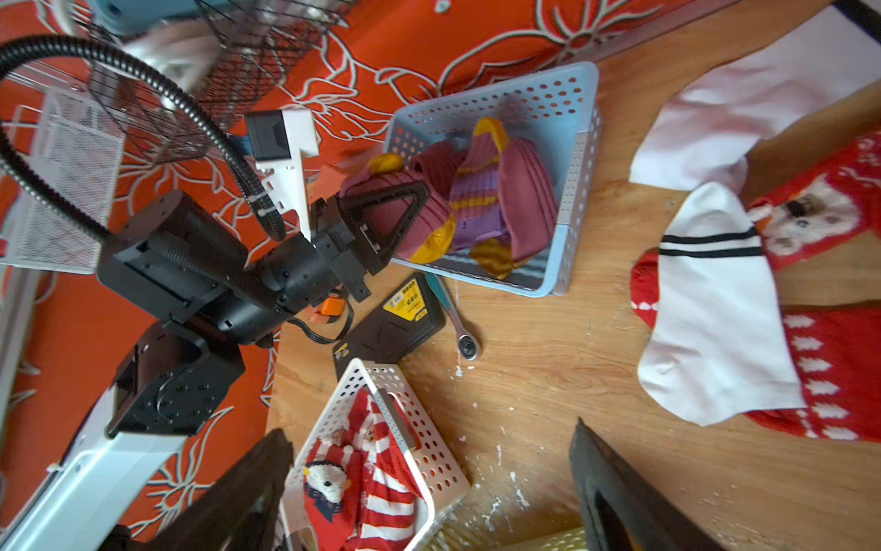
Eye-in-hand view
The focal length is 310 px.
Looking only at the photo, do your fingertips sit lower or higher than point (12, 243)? The fingertips are lower in the photo.
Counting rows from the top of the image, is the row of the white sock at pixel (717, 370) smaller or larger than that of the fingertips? The row number is smaller for the white sock at pixel (717, 370).
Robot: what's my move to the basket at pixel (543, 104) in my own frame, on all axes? Should be 12.5 cm to the right, 8.7 cm up and 33.1 cm forward.
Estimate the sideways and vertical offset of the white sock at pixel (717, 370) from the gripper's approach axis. The in-plane displacement from the gripper axis to the white sock at pixel (717, 370) amounts to 22.4 cm to the right and 8.7 cm down.
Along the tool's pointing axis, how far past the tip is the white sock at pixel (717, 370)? Approximately 12.3 cm.
